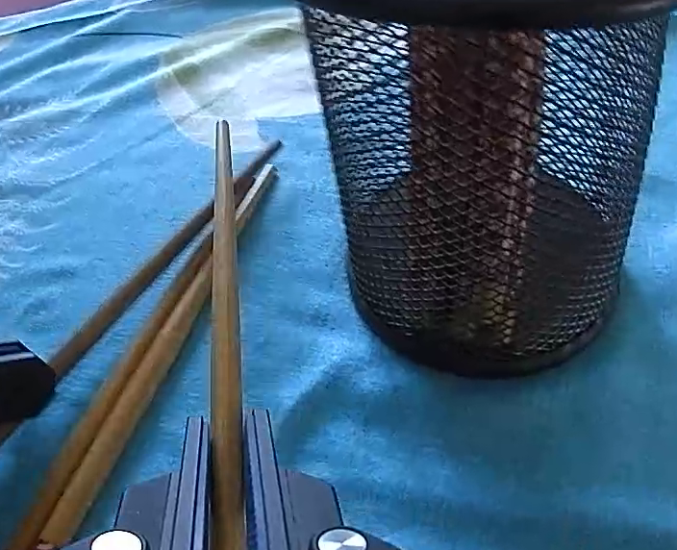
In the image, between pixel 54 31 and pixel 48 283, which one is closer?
pixel 48 283

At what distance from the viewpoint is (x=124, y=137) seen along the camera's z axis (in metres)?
0.244

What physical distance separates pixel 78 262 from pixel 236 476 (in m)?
0.121

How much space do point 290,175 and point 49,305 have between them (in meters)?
0.096

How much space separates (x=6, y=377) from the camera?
131 millimetres

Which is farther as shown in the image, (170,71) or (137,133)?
(170,71)

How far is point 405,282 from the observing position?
0.139 meters

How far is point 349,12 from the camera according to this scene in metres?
0.086

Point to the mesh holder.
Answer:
[486, 161]

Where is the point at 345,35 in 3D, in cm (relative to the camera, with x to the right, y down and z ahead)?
(0.3, -4.2, 9.9)

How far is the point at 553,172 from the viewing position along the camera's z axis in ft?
0.340

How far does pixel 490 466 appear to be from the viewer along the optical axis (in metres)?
0.129

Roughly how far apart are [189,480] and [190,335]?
2.96 inches

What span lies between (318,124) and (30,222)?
0.402ft

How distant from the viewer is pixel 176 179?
0.713 ft

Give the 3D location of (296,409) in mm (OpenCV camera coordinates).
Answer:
(-10, 33, 145)

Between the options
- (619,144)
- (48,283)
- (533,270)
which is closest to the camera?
(619,144)

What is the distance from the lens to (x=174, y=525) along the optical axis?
84 millimetres
